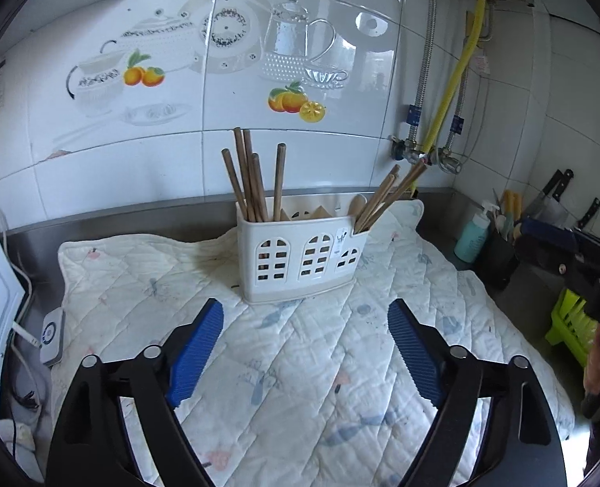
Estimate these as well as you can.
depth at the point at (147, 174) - 13 inches.
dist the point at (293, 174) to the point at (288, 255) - 7 inches.
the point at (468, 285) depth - 16 inches.
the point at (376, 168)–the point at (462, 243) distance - 12 inches.
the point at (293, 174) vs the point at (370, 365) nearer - The point at (370, 365).
